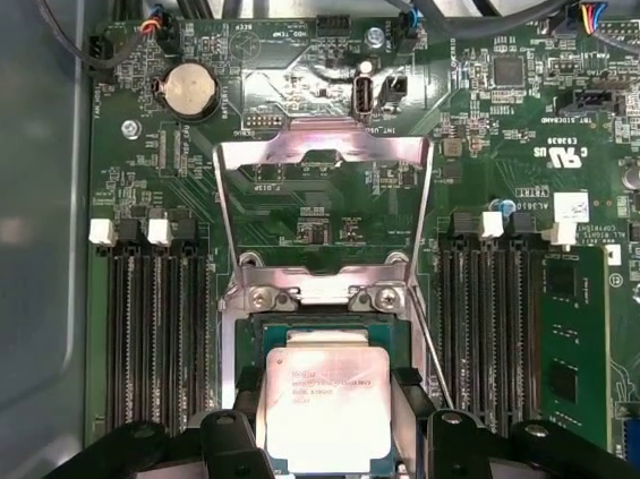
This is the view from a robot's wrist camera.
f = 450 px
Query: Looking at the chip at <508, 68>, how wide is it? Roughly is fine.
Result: approximately 12mm
